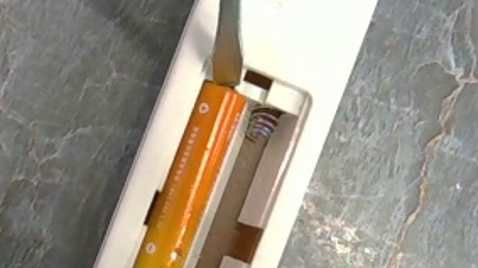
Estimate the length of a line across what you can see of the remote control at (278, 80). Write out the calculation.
Physical size ≈ 3.5 cm
Edges: (177, 44), (337, 102)
Apparent size = sqrt((337 - 177)^2 + (102 - 44)^2) = 170 px
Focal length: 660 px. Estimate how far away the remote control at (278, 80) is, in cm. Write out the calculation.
Distance = focal length * physical size / apparent size = 660 * 3.5 / 170 = 13.6 cm
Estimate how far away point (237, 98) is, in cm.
13.8
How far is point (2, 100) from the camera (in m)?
0.147
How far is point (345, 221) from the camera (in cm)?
16.1
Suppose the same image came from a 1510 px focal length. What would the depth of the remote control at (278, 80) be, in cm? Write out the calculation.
Distance = focal length * physical size / apparent size = 1510 * 3.5 / 170 = 31.1 cm
